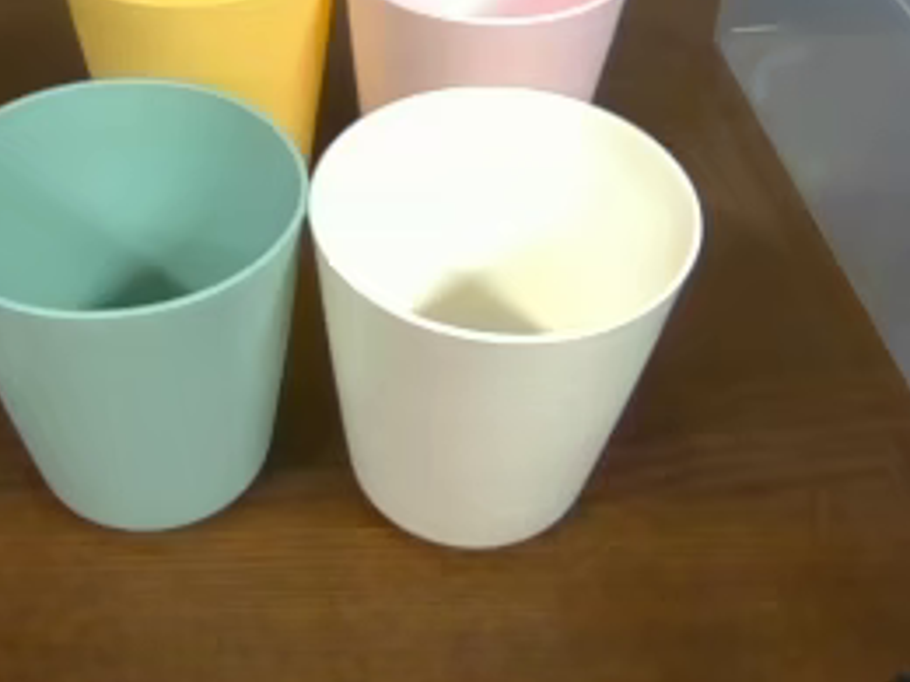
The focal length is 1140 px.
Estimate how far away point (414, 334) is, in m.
0.205
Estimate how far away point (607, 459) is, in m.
0.286
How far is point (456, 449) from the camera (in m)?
0.230
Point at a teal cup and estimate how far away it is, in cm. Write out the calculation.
Location: (113, 194)
Edge pixels: (72, 508), (126, 81)
Apparent size = sqrt((126 - 72)^2 + (508 - 81)^2) = 430 px
Actual size ≈ 9.8 cm
Distance from the camera = focal length * actual size / apparent size = 1140 * 9.8 / 430 = 26.0 cm
